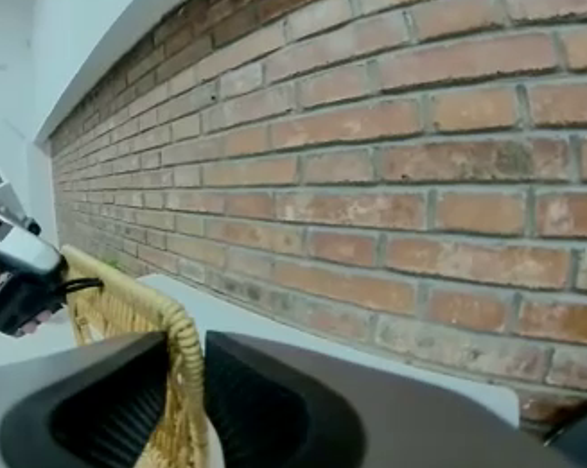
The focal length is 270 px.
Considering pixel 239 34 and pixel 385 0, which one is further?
pixel 239 34

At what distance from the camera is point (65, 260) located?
6.19 inches

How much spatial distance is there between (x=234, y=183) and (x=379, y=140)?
27.0cm

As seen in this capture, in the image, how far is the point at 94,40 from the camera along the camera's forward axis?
1.577 ft

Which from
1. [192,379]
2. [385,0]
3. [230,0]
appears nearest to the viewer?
[192,379]

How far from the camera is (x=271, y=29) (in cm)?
39.8

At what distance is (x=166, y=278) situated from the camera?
66.1cm

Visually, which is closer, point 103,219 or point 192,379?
point 192,379

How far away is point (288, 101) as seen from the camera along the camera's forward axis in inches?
16.41

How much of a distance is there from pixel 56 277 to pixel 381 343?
41.6 centimetres

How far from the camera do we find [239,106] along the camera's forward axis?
46.8 centimetres

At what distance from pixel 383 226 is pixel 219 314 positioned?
1.097 ft

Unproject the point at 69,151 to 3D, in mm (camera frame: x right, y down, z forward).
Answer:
(-1247, -465, 1129)

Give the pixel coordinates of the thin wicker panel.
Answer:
(182,390)

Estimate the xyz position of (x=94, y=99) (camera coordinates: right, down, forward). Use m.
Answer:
(-0.798, -0.572, 0.830)

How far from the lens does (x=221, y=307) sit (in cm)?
54.5

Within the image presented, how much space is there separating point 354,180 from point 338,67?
16.3cm

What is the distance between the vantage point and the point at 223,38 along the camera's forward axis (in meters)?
0.448
